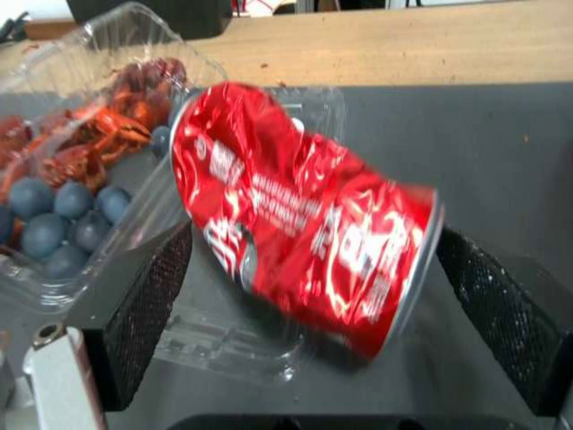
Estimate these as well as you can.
How far off is the spot at column 111, row 247 from whoever took this picture?
Answer: roughly 16.1cm
dist the spot at column 3, row 205 to the spot at column 200, row 196?
Answer: roughly 10.6cm
What's the depth to the spot at column 415, row 37?
Answer: roughly 36.1cm
is the camera less than 7cm away from the spot at column 354, row 373
Answer yes or no.
Answer: no
